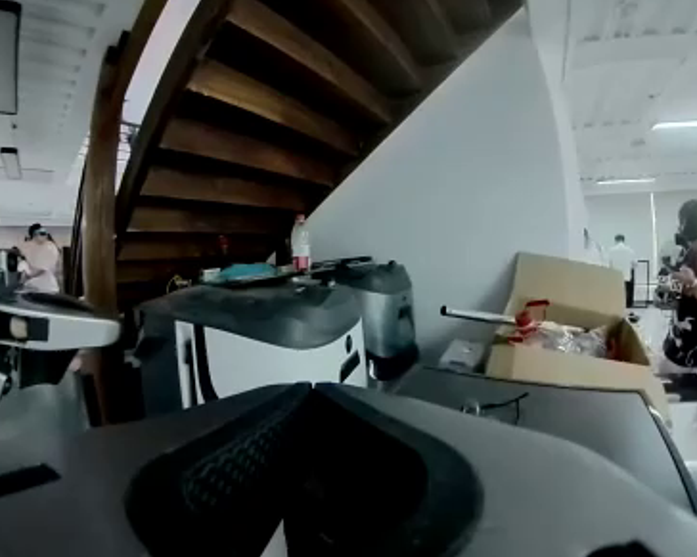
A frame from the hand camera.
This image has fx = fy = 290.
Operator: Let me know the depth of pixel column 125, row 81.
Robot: 897 mm
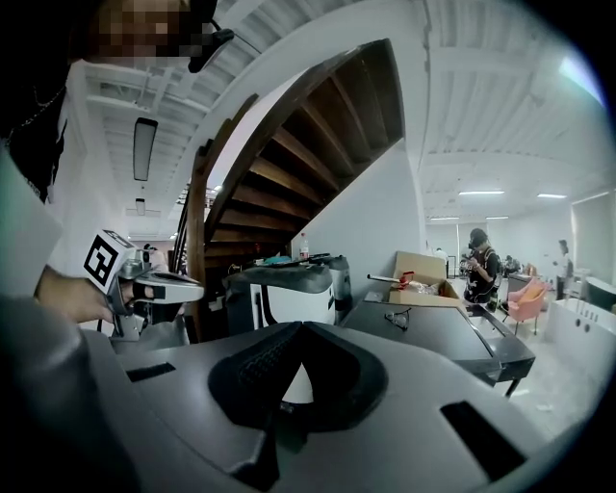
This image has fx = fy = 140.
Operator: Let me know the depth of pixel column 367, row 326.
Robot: 562 mm
